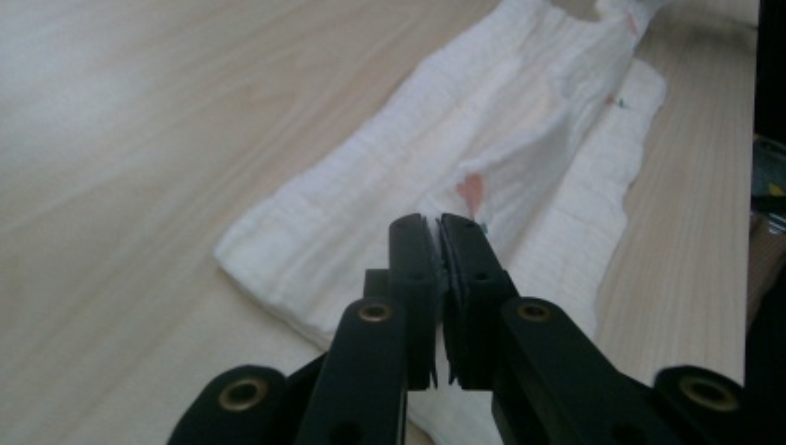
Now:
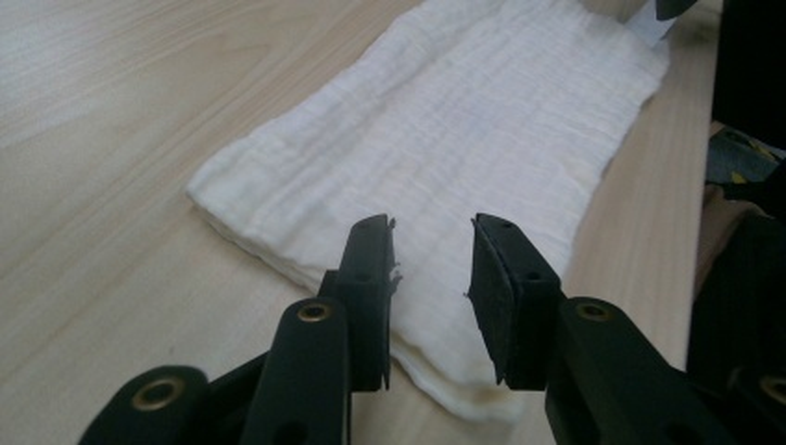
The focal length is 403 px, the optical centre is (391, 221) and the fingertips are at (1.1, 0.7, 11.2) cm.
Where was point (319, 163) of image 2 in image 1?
[343, 222]
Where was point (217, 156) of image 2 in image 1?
[243, 219]
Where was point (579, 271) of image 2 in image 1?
[618, 328]
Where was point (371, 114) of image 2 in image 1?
[396, 166]
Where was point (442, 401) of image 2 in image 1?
out of view
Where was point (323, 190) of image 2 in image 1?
[347, 250]
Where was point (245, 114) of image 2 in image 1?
[270, 171]
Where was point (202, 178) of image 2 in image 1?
[228, 243]
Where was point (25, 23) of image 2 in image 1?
[66, 85]
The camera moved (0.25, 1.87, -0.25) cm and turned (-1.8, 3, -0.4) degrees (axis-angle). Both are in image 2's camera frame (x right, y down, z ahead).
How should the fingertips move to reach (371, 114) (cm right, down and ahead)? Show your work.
Match in image 1: (396, 166)
Lens distortion: small
With the camera's turn undone = (396, 166) rotated by (1.8, -3, 0.4) degrees = (375, 153)
Parallax in y = 153 - 114 = 39 px
Pixels from centre = 153 - 221 = -68 px
Depth = (focal length × move down - pixels from centre × move ahead) / parallax = (403 × 1.87 - (-68) × (-0.25)) / 39 = (753.61 - 17) / 39 = 736.61 / 39 = 18.9 cm
Right of the camera = (x - centre x) × depth / focal length = (371 - 391) × 18.9 / 403 = -0.9 cm
Down from the camera = (y - centre y) × depth / focal length = (114 - 221) × 18.9 / 403 = -5.0 cm
From the fingertips = (right, down, depth) - fingertips = (-0.9, -5.0, 18.9) - (1.1, 0.7, 11.2) = (-2.0, -5.7, 7.7) cm
Would closing now pinch that exact spot? no
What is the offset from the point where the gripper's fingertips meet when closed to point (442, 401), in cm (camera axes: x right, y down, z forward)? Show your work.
Match in image 1: out of view, so can't triangulate
Depth by eye ≈ 13.2 cm
Right of the camera = (x - centre x) × depth / focal length = (442 - 391) × 13.2 / 403 = 1.7 cm
Down from the camera = (y - centre y) × depth / focal length = (401 - 221) × 13.2 / 403 = 5.9 cm
From the fingertips = (right, down, depth) - fingertips = (1.7, 5.9, 13.2) - (1.1, 0.7, 11.2) = (0.6, 5.2, 2.0) cm
Would closing now pinch that exact spot? no
